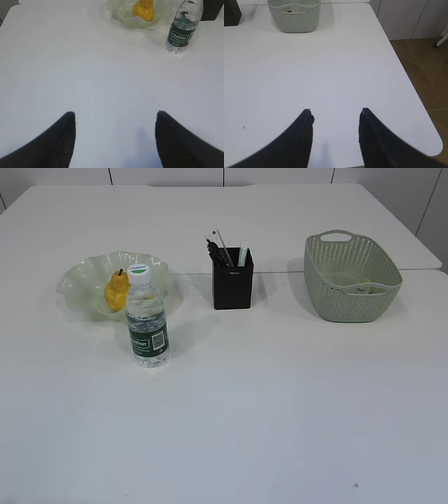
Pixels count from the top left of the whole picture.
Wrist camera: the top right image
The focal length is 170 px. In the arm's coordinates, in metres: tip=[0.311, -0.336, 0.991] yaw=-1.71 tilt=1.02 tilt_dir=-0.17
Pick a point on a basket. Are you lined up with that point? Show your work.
Basket: pixel (295, 17)
Going straight down, the gripper lands at: (327, 163)
Offset right in the image ≈ -0.095 m
Offset up in the image ≈ 0.378 m
Image right, in the arm's axes = (cos(yaw), sin(yaw)) = (cos(-1.71), sin(-1.71)) = (-0.139, -0.990)
Image up, in the arm's axes = (-sin(yaw), cos(yaw)) = (0.990, -0.139)
Move = offset right × image right + offset up × image up = -0.095 × (-0.139, -0.990) + 0.378 × (0.990, -0.139) = (0.387, 0.042) m
Goal = tip + move = (0.311, -0.336) + (0.387, 0.042) = (0.698, -0.294) m
Length of the move = √(0.387² + 0.042²) = 0.389 m
Lined up (within 0.02 m)? 0.389 ≥ 0.02, so no
